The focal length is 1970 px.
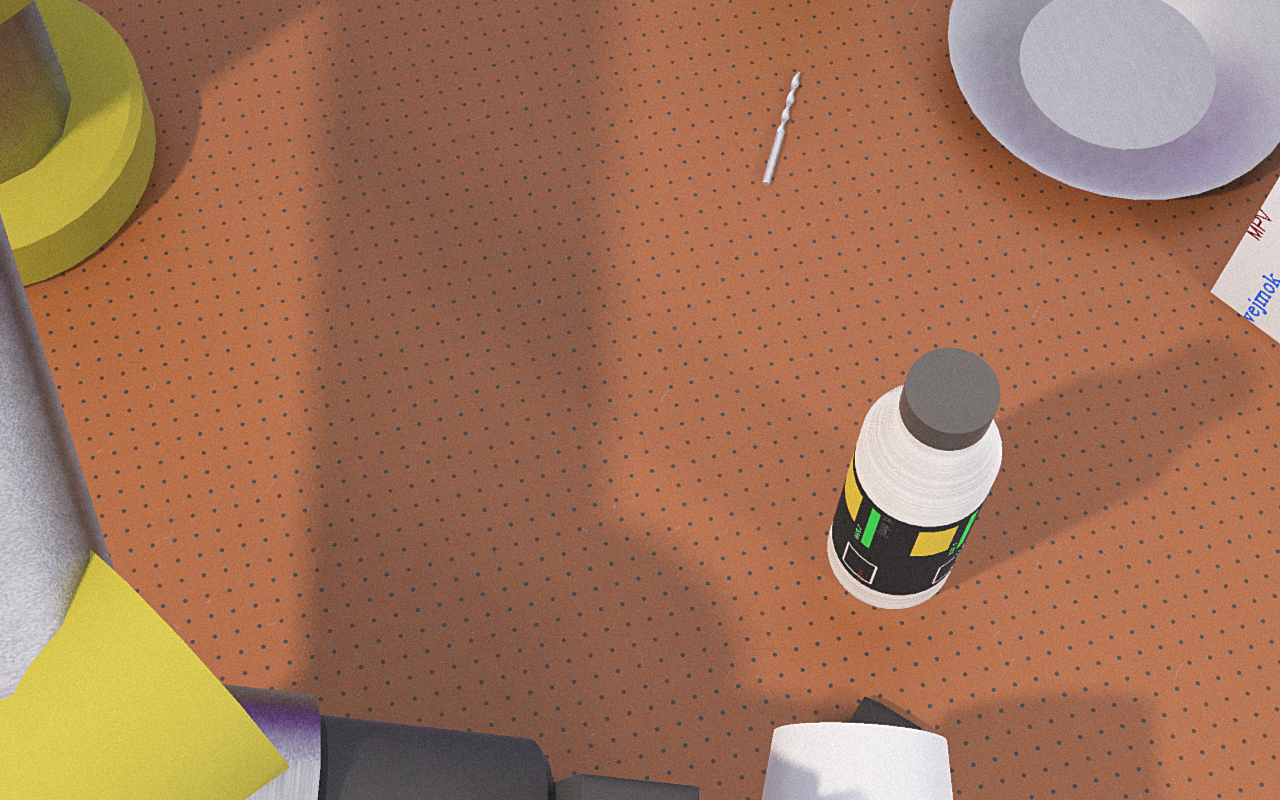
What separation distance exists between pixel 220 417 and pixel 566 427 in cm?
13.3

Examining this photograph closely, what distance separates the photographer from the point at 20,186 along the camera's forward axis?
0.757 metres

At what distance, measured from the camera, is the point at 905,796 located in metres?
0.582

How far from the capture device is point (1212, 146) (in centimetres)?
81.0

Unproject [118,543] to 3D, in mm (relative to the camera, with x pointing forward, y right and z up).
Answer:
(733, -194, -53)

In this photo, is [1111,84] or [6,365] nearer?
[6,365]

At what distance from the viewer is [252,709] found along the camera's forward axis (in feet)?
1.750

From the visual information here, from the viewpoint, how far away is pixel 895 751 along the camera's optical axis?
0.586m

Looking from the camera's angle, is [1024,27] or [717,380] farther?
[1024,27]

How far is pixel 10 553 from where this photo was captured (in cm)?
50.1

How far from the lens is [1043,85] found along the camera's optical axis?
82.9 cm

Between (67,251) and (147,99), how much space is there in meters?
0.075

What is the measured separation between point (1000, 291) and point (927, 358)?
0.588 ft

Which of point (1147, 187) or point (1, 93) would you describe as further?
point (1147, 187)

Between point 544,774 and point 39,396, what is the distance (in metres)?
0.172

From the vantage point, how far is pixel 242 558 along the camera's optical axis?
0.732m

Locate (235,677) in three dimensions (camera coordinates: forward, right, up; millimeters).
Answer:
(712, -146, -100)
